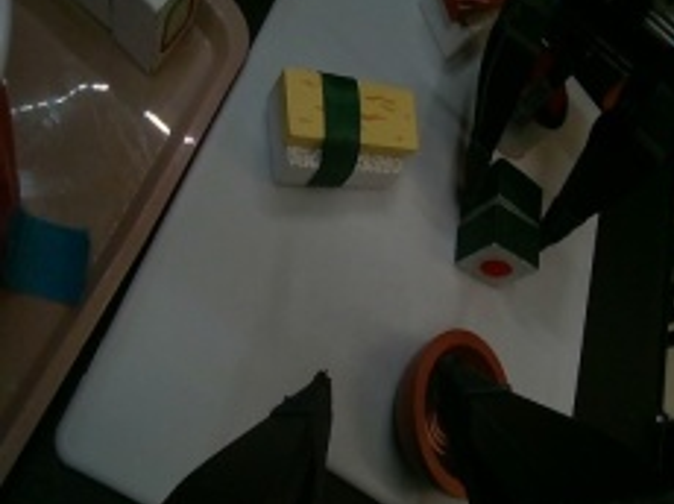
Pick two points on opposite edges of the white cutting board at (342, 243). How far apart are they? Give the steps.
Physical size ≈ 27.1 cm
Opposite edges: (193, 168), (575, 361)
Size in pixels = √((575 - 193)² + (361 - 168)²) = 428 px
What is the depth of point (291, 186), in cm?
24.9
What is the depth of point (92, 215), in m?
0.202
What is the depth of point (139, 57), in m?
0.217
